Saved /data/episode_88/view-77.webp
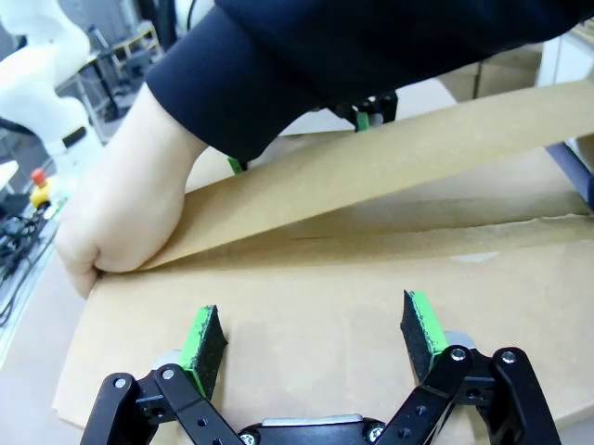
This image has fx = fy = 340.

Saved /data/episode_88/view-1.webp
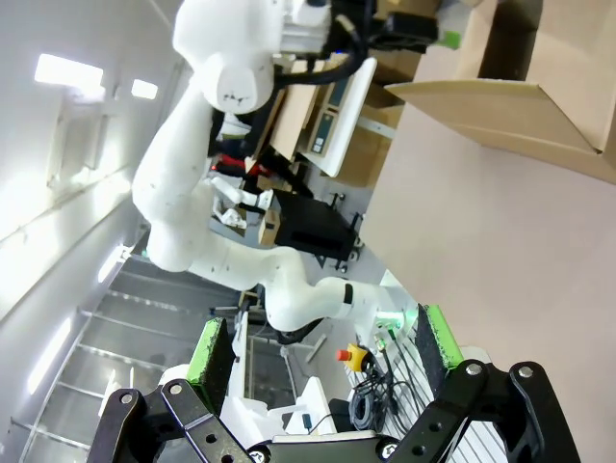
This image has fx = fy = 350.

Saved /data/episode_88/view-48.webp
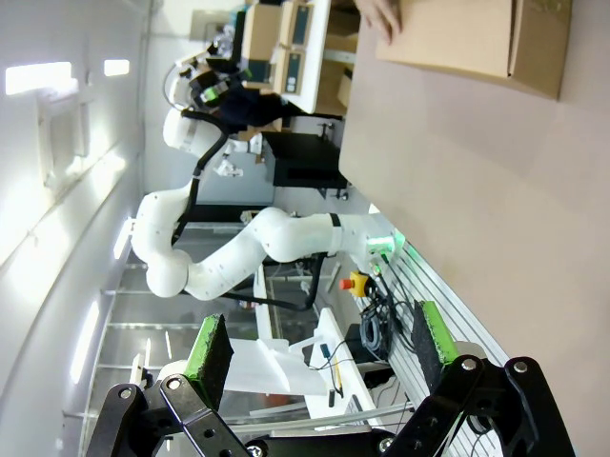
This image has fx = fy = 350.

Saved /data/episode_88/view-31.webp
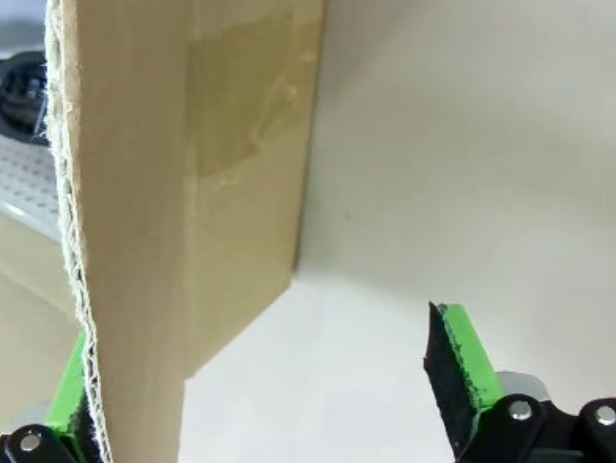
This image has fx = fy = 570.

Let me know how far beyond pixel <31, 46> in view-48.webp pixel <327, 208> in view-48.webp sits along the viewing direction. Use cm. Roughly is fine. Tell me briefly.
Close to 194 cm.
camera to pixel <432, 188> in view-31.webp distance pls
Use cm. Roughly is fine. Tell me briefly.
Depth: 27 cm.
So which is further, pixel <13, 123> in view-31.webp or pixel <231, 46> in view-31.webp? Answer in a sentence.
I think pixel <13, 123> in view-31.webp.
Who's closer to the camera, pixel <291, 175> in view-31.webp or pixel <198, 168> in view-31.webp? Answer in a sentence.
Pixel <198, 168> in view-31.webp is closest.
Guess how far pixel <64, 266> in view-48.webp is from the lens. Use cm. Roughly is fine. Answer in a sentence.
I'd estimate 261 cm.
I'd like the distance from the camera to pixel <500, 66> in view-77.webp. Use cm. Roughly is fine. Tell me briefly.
Looks like 212 cm.
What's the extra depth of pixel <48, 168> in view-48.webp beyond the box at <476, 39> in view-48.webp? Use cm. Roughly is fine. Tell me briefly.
About 190 cm.
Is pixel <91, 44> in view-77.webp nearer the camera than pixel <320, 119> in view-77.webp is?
no
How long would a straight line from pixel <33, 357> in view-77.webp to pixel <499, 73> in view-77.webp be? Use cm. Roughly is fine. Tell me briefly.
302 cm
